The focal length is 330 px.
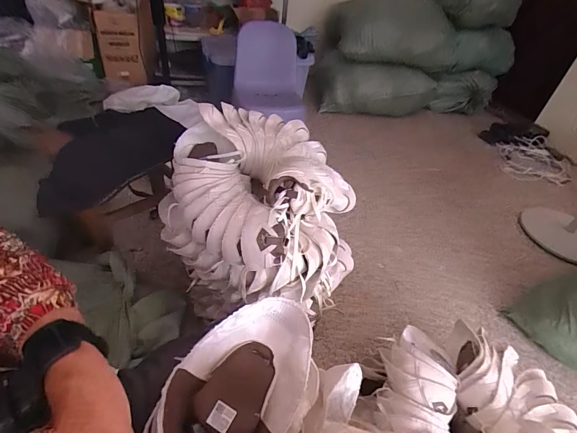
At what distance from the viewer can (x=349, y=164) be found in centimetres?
163.0

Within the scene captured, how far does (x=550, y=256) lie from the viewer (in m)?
1.33

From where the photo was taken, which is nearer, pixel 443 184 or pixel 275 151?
pixel 275 151

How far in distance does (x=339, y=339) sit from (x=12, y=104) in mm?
1265

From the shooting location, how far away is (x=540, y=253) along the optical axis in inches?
53.44

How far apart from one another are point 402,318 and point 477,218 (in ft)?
2.33

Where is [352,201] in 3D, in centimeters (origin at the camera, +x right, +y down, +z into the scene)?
(14.0, -3.4, 72.2)

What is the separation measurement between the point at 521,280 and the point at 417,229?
0.41 m

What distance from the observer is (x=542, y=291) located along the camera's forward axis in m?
1.12

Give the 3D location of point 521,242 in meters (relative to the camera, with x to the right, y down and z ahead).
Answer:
(0.986, 0.112, 1.391)

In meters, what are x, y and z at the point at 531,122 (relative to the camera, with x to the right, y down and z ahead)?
(1.563, -0.605, 2.116)

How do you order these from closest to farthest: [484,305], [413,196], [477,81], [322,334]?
[322,334] < [484,305] < [413,196] < [477,81]

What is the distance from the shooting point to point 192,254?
2.424 feet

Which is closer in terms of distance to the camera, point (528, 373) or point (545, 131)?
point (528, 373)

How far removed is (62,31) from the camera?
1788 mm

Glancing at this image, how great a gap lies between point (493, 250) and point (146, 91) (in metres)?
1.63

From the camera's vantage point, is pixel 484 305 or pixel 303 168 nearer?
pixel 303 168

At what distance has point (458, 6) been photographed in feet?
6.24

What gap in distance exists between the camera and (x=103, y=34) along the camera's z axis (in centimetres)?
172.5

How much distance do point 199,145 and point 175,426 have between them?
1.954 ft

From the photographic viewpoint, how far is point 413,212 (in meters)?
1.45

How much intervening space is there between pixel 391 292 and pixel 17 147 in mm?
1333

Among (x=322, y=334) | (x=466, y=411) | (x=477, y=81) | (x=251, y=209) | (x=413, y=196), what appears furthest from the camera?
(x=477, y=81)
